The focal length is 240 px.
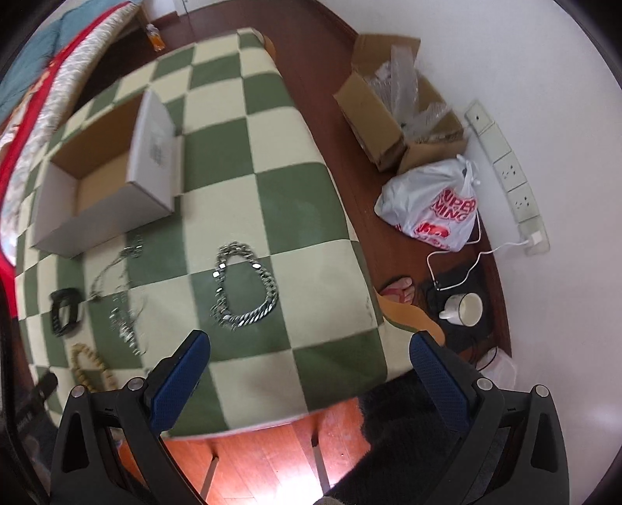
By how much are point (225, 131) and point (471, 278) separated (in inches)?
30.34

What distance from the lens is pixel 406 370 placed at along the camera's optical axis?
209 millimetres

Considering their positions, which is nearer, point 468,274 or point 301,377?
point 301,377

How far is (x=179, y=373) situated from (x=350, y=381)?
0.155m

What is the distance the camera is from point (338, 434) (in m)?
0.584

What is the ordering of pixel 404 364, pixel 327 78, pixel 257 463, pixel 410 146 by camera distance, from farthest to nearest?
pixel 327 78 → pixel 257 463 → pixel 410 146 → pixel 404 364

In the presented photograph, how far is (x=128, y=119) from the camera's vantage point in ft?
0.556

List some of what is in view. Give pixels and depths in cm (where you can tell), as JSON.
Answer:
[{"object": "mug", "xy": [464, 308], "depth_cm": 54.4}, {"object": "cardboard box", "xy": [396, 113]}, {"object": "wall power strip", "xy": [509, 171]}, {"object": "heavy silver chain bracelet", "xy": [244, 287]}, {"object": "white plastic bag", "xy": [435, 209], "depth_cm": 52.3}]

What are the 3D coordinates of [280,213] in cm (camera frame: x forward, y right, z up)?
(20.7, -2.5, 4.5)

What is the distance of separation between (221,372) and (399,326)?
0.645ft

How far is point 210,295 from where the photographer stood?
0.194 meters

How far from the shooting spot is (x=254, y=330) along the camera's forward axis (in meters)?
0.191

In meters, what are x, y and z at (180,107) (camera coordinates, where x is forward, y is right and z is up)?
(0.223, -0.162, 0.198)

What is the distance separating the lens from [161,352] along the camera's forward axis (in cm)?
18.3

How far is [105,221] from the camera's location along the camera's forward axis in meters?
0.160

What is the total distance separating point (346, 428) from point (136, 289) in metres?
0.672

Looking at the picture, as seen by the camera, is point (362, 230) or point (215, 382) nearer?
point (215, 382)

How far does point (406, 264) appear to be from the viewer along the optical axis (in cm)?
65.5
